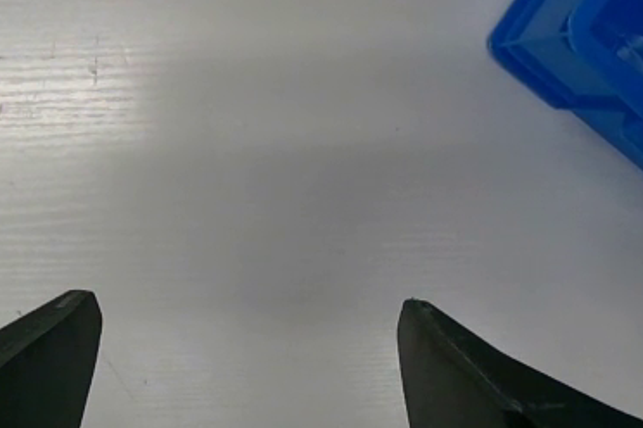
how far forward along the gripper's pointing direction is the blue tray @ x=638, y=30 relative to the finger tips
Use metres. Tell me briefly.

0.230m more.

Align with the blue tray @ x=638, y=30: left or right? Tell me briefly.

Pretty sure it's right.

